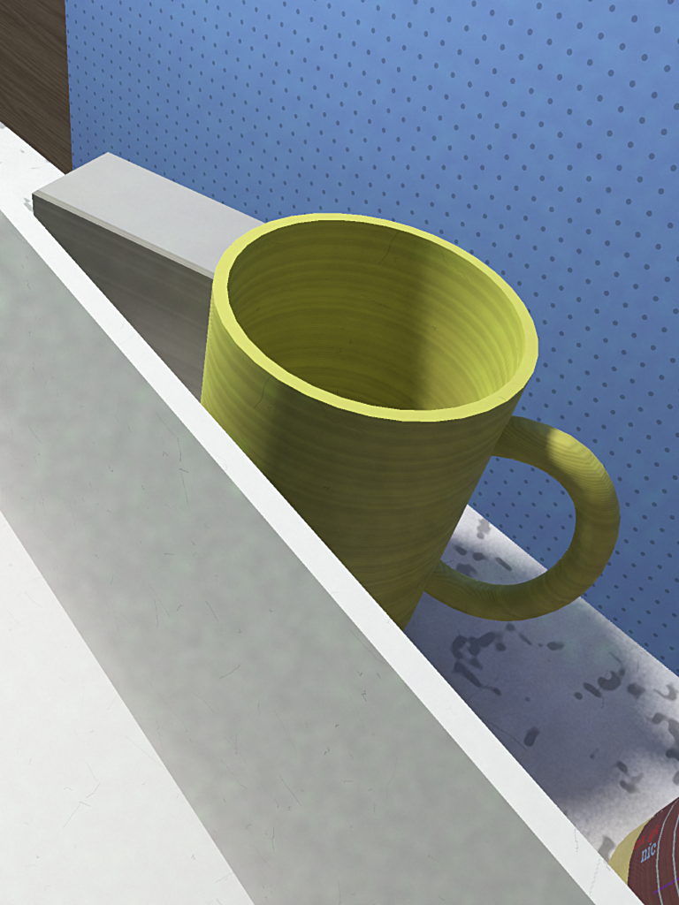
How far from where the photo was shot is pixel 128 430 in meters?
0.13

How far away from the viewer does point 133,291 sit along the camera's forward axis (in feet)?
0.85

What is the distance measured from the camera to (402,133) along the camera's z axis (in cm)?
38.6

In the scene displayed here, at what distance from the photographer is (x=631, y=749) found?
22.7cm

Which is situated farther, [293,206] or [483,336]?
[293,206]

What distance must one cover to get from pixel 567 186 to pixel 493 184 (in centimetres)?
3.7

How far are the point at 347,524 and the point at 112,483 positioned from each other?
52mm

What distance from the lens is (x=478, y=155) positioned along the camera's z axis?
1.189 ft

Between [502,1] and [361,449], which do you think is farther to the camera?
[502,1]

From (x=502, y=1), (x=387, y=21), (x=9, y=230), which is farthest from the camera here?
(x=387, y=21)

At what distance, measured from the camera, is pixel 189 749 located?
173 mm

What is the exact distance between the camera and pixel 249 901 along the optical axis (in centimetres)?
17.9

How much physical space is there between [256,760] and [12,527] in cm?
12.4

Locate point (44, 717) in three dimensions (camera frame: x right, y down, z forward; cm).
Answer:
(-7.3, 6.6, 19.8)

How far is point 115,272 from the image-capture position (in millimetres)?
259

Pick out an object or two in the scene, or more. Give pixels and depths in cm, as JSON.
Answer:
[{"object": "mug", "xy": [400, 353], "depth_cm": 22.3}]

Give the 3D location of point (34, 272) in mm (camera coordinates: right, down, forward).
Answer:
(-53, -32, 139)

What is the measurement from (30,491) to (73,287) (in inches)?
3.36
